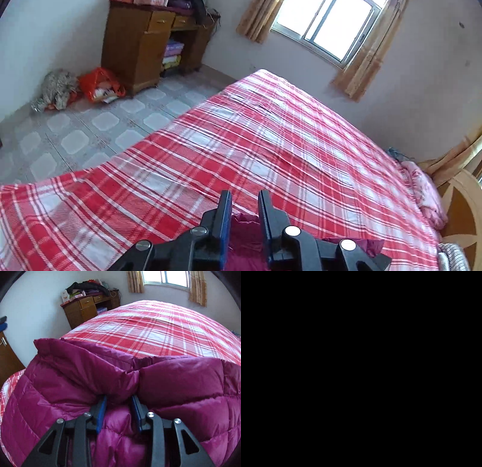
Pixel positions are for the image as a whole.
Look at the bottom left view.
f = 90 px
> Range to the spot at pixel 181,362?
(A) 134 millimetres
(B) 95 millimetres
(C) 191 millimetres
(B)
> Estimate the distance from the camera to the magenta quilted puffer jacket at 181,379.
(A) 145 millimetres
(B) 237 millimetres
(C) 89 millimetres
(C)
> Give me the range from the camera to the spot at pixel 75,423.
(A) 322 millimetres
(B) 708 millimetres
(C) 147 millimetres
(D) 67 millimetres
(D)
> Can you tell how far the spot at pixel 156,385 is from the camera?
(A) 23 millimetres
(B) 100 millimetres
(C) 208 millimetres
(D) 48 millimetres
(B)
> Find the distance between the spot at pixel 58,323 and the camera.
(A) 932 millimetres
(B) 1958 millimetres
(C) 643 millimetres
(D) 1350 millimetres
(D)
